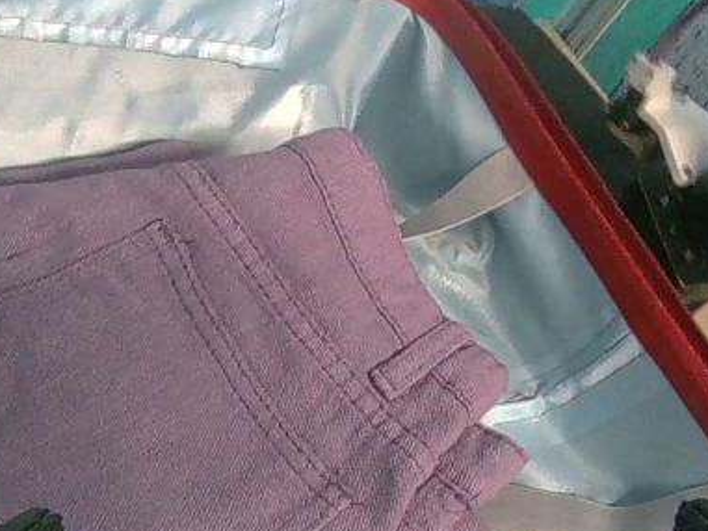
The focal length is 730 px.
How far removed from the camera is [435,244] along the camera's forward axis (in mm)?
362

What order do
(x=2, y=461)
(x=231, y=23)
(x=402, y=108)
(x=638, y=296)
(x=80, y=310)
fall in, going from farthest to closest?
1. (x=402, y=108)
2. (x=231, y=23)
3. (x=638, y=296)
4. (x=80, y=310)
5. (x=2, y=461)

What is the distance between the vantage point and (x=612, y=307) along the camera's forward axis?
1.005 feet

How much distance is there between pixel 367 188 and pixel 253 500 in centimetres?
13.4

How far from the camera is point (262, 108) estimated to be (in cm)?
39.2

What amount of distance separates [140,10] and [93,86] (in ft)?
0.138

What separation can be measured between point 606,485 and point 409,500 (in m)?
0.107

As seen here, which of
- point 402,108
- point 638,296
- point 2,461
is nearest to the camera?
point 2,461

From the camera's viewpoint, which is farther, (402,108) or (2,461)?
(402,108)

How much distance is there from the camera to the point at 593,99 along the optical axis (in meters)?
0.620

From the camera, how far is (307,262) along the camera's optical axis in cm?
28.4

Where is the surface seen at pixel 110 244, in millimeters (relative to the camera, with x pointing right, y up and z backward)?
(-89, 8, -268)

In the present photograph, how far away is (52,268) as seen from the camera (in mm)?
256

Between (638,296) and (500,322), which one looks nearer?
(638,296)

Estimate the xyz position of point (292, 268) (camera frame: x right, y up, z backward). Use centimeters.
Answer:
(-2.4, -0.1, -28.2)

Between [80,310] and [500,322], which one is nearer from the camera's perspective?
[80,310]

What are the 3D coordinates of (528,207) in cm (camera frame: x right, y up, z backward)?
(8.0, 2.7, -33.4)

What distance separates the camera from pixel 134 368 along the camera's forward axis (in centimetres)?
24.6

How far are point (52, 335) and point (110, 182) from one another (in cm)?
6.9

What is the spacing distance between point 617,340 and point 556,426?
49mm

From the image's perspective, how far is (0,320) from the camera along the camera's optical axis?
23.7 centimetres

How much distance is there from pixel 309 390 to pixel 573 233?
0.460ft

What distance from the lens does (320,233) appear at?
0.290 metres
